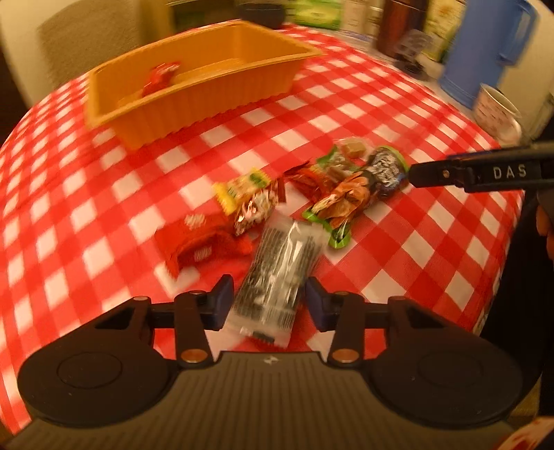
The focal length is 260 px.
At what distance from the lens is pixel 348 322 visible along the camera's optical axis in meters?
0.078

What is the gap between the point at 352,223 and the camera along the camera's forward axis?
8.09 inches

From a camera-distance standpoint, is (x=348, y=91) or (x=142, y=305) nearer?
(x=142, y=305)

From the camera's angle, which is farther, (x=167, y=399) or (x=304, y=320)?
(x=304, y=320)

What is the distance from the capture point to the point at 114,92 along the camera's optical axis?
30.7 cm

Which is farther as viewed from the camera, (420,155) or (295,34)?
(295,34)

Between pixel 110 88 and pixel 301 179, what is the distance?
1.062 ft

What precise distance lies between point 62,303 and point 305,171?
24.0cm

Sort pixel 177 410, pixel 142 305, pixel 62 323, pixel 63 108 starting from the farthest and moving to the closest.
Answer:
pixel 63 108 → pixel 62 323 → pixel 142 305 → pixel 177 410

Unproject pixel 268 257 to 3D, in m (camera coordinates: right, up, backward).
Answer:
(-0.001, -0.024, -0.159)

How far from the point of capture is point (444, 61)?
19.19 inches

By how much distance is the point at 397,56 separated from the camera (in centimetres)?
44.2

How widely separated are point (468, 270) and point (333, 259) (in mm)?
137

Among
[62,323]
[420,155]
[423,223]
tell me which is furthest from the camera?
[420,155]

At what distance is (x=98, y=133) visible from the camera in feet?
0.892

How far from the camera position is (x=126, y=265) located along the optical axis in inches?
7.16

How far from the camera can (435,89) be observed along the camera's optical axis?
0.381m

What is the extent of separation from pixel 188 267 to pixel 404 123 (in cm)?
30.9

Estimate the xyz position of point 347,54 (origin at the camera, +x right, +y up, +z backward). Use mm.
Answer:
(150, 316, -409)

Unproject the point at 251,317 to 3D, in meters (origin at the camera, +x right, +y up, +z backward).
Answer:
(-0.010, -0.058, -0.142)

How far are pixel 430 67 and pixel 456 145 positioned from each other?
342 mm

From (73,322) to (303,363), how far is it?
197 mm

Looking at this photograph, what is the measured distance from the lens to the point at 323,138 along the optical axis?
0.266 m
